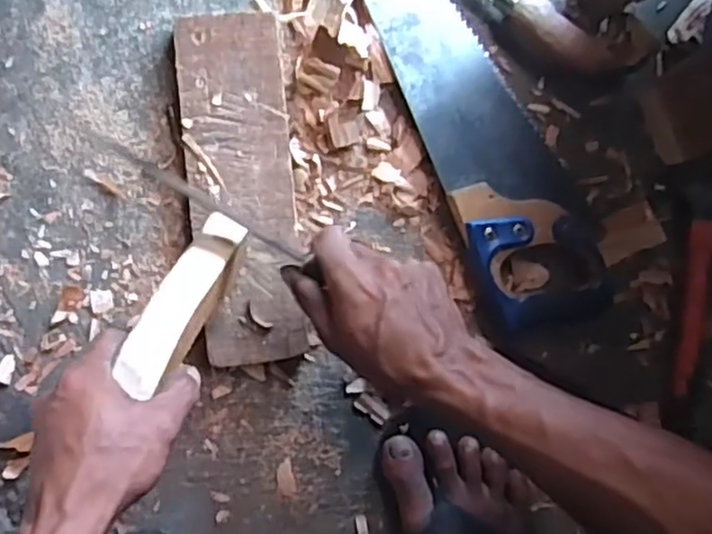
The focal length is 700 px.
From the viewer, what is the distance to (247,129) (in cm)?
54.4

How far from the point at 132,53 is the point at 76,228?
148 millimetres

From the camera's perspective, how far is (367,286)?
45.3cm

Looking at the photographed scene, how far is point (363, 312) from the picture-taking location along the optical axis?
45.0 centimetres

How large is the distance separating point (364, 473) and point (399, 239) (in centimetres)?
19.8

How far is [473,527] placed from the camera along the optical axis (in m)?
0.557

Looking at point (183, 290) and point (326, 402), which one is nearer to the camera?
point (183, 290)

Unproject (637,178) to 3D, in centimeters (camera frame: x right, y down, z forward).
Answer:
(25.3, -7.9, 63.4)

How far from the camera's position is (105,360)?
0.418 meters

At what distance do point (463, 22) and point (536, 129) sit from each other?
0.110m

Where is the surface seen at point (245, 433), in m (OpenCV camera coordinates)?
(-0.091, 0.137, 0.574)

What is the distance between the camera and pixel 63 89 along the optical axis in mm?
548

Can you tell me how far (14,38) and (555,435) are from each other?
49.3 centimetres

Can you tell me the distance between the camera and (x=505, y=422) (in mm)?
426

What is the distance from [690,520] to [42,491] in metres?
0.343

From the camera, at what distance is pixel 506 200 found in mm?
576

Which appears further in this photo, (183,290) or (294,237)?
(294,237)

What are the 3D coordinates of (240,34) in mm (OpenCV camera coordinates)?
(-90, -182, 542)

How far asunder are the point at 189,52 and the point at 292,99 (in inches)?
3.56

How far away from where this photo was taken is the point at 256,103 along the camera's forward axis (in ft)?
1.788
